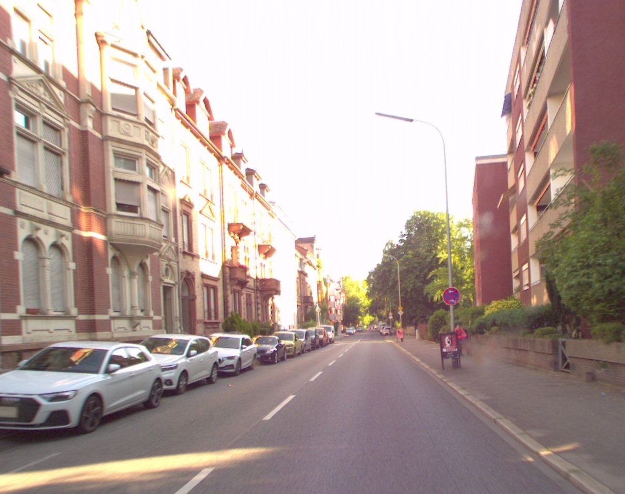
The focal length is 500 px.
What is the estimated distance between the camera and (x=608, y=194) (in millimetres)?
10047

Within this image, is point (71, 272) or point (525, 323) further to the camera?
point (71, 272)

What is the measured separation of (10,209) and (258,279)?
28968mm

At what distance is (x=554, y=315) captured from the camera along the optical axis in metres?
14.9

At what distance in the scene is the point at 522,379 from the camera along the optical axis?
11615mm

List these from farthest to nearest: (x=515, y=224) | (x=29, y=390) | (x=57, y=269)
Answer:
(x=515, y=224) > (x=57, y=269) > (x=29, y=390)

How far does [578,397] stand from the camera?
27.7 ft

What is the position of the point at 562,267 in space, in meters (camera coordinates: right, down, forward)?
(5.89, 0.46, 11.24)

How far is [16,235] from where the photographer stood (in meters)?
15.5

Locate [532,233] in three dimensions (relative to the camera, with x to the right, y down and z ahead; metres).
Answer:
(10.95, -0.65, 24.12)

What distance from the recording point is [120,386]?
9.31 meters

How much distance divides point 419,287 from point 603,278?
201 ft

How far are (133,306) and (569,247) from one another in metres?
16.7

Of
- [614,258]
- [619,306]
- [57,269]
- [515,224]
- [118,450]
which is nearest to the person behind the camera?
[118,450]

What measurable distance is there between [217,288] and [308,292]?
47.3 meters

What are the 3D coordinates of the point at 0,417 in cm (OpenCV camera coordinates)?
(-469, 259, 780)

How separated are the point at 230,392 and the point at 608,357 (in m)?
9.01

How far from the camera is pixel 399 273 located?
7172 centimetres

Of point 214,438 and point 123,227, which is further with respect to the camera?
point 123,227

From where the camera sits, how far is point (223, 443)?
659cm

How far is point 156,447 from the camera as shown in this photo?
6697 millimetres

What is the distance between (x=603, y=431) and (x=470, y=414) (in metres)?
2.52

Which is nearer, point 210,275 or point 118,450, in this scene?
point 118,450
